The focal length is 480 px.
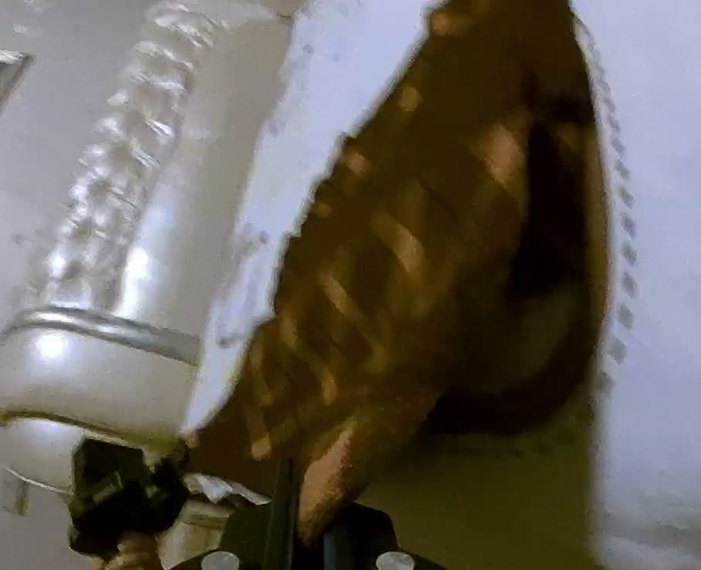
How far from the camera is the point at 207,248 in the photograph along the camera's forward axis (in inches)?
47.79

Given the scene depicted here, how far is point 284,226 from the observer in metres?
0.73

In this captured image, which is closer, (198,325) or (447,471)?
(447,471)

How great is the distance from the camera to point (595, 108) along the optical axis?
0.18 meters

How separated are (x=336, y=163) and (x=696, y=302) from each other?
1.419ft

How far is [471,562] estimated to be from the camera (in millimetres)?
173

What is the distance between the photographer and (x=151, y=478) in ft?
1.28

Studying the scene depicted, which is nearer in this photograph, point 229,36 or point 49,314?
point 49,314

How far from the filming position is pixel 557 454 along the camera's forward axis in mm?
156

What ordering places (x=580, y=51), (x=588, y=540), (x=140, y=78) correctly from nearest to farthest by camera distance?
(x=588, y=540)
(x=580, y=51)
(x=140, y=78)

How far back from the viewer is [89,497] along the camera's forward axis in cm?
37.0

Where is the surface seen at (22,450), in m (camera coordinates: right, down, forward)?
(-0.850, 0.407, 0.973)

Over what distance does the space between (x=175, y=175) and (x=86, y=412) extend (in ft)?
2.27

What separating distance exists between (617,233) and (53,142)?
6.005 ft

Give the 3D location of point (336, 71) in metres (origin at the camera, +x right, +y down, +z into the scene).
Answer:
(-0.016, -0.340, 0.707)

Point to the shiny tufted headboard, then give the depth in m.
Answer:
(108, 254), 1.166 m

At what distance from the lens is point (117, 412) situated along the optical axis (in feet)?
3.35

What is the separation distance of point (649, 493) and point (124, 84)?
1718 mm
